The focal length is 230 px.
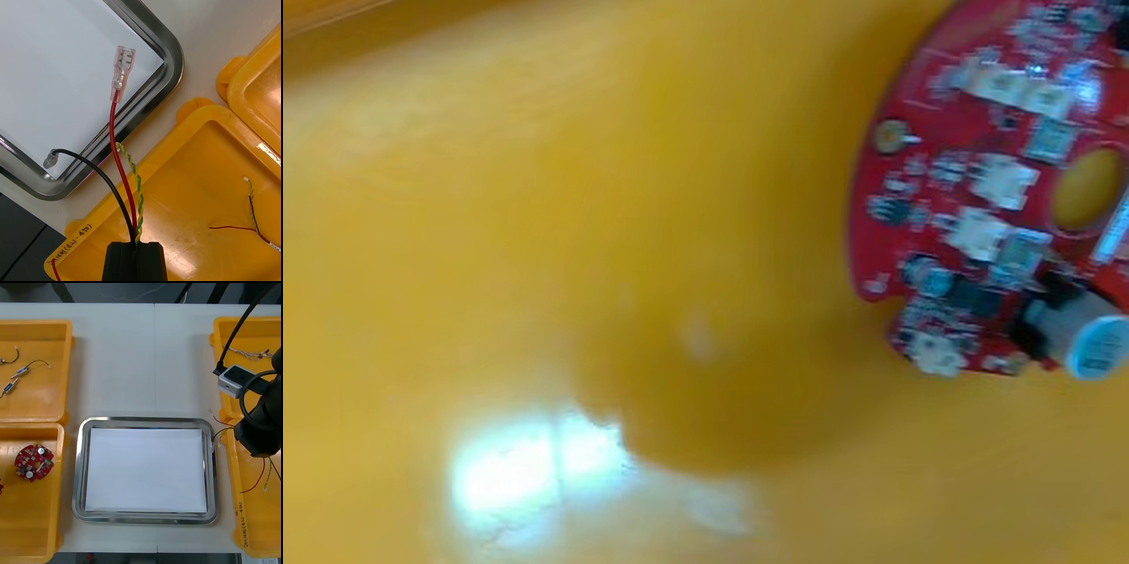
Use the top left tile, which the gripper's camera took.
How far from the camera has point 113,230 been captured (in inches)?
13.87

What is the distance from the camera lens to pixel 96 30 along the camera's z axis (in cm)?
24.4

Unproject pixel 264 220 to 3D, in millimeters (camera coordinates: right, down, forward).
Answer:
(177, 115, 332)

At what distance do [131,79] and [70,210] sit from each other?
214 millimetres

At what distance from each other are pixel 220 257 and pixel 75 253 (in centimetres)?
22.2

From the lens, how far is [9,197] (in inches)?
13.36

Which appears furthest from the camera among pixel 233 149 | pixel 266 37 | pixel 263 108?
pixel 233 149

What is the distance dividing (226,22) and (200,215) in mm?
249

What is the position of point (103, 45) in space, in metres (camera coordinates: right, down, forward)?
(-0.041, -0.104, 0.250)

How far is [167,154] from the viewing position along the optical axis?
0.744 feet

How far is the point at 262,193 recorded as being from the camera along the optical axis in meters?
0.32

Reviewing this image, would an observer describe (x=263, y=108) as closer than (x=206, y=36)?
No

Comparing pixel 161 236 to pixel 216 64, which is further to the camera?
pixel 161 236

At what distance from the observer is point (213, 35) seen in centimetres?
24.5

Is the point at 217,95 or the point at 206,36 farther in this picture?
the point at 217,95

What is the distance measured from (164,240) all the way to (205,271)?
9.3cm

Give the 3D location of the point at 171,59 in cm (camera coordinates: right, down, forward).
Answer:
(3.1, -8.1, 23.0)

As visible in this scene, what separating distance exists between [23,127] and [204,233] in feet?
0.97

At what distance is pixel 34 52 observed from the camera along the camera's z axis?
25.5 centimetres

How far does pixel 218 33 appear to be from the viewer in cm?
24.4

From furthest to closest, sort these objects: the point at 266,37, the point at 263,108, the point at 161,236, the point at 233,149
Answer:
the point at 161,236
the point at 233,149
the point at 263,108
the point at 266,37

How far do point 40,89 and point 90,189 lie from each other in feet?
0.49

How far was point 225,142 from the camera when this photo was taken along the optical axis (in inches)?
11.37
